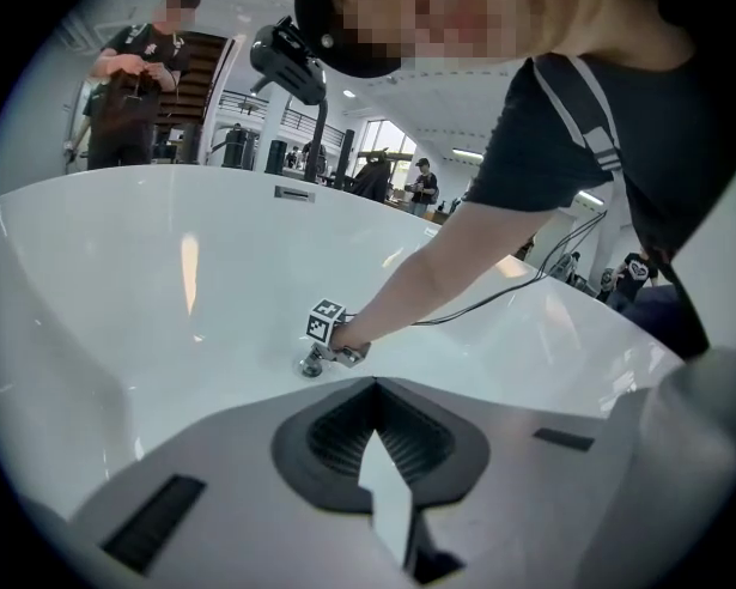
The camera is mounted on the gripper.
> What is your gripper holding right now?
Nothing that can be seen.
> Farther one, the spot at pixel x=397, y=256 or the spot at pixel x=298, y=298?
The spot at pixel x=397, y=256
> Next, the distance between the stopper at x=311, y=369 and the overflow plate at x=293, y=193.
48 centimetres
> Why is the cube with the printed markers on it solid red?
The cube isn't red; it is white with black printed patterns.
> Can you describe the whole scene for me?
A person in a dark T-shirt leans over a glossy white tub and reaches down toward a shiny metal fitting at the bottom. A cube with black and white patterns is by their hand, and part of a gripper fills the lower foreground. Behind the tub is a bright indoor space with several other people in dark clothing.
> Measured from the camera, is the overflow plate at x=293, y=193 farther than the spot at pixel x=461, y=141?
No
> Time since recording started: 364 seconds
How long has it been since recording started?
It has been 364 seconds since recording started.
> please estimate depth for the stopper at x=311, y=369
49 centimetres
